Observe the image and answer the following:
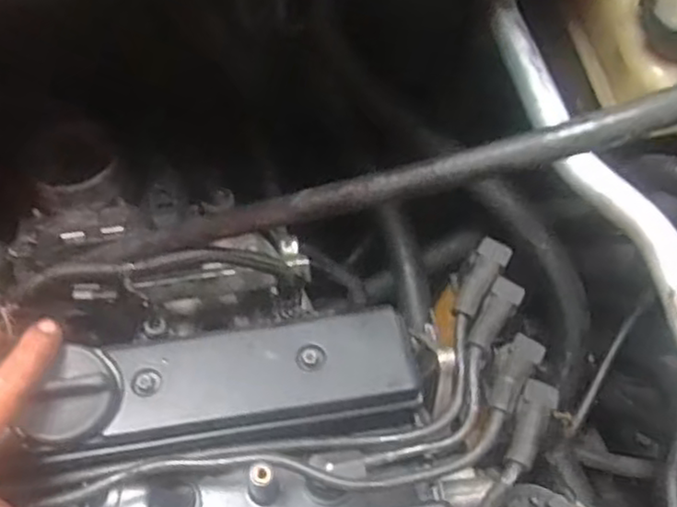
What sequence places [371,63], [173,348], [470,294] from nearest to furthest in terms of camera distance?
[173,348] < [470,294] < [371,63]

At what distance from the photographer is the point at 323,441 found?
0.392 meters

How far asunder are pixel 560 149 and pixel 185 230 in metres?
0.200

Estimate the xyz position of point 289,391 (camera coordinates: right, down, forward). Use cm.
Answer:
(-2.8, 7.7, 37.9)

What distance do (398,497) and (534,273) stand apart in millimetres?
209

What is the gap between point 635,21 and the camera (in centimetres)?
41.3

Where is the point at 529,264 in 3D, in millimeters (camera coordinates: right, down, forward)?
(139, 10, 528)

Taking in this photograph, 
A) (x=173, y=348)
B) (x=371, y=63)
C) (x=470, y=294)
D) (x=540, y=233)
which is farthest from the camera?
(x=371, y=63)

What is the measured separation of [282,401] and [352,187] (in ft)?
0.405

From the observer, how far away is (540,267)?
521 millimetres

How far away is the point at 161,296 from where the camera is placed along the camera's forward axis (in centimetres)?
46.0

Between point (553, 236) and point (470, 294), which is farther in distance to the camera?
point (553, 236)

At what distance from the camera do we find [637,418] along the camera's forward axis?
1.695 ft

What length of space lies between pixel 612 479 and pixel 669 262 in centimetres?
29.5

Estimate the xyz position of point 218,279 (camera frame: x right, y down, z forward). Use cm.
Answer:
(-8.1, 1.8, 46.0)

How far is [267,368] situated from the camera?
1.256ft

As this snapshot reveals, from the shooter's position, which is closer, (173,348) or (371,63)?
(173,348)

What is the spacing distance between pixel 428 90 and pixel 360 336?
25.1cm

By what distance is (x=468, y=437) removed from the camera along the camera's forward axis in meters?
0.391

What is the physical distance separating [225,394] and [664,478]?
0.264 meters

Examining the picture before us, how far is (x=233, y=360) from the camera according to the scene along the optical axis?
15.06 inches

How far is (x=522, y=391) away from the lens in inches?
15.87
